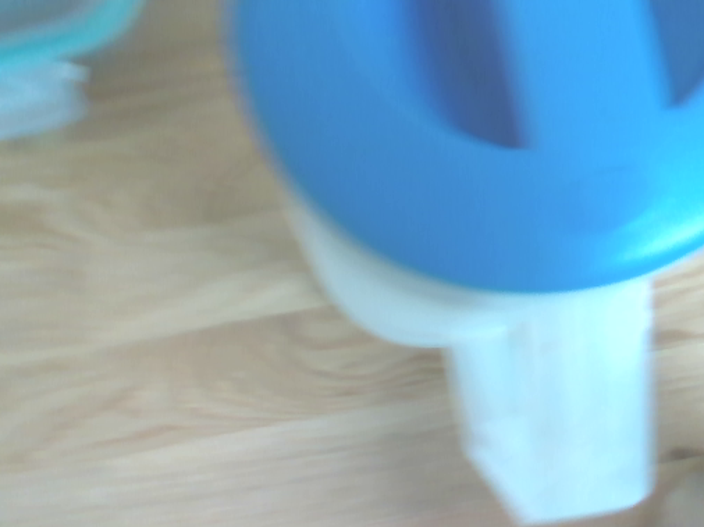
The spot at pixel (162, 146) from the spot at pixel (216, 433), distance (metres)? 0.140 m
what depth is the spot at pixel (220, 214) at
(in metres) 0.406 m
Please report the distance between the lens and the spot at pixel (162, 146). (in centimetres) 41.1 cm
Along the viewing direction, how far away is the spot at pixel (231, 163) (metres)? 0.410 m
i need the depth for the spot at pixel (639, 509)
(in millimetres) 388 mm
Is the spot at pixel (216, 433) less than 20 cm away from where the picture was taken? no
